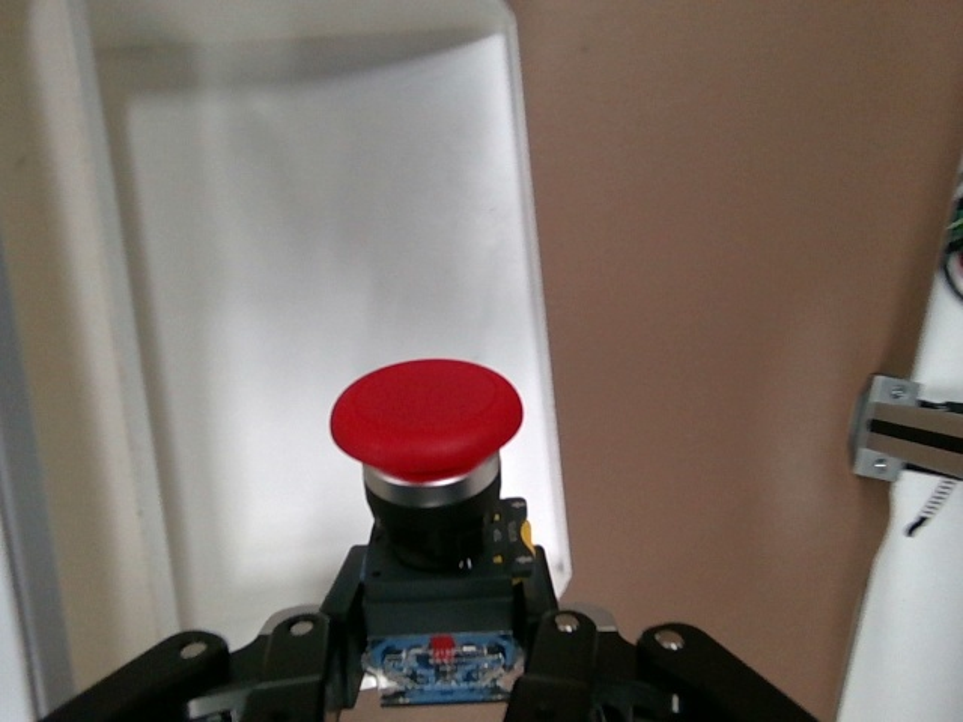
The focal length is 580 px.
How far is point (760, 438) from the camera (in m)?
0.439
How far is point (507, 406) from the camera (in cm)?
12.0
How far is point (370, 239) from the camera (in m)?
0.256
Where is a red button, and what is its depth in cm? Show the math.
Pixel: (423, 420)
Endpoints: (331, 420), (521, 420)
Span in pixels = 521 − 331 = 190 px
Real span ≈ 3.8 cm
Distance = focal length × real span / span in pixels = 580 × 3.8 / 190 = 11.6 cm
